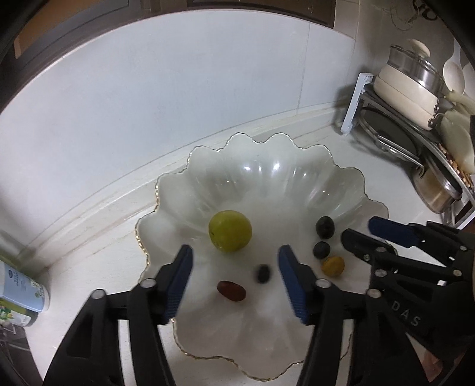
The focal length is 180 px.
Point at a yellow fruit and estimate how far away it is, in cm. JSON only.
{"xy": [230, 228], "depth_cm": 18.6}
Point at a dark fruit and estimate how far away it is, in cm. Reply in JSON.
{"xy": [325, 225], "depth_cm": 20.7}
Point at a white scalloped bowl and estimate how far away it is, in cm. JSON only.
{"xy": [282, 185], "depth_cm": 25.9}
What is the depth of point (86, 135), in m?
0.15
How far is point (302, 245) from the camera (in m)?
0.22
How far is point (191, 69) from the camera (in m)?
0.17
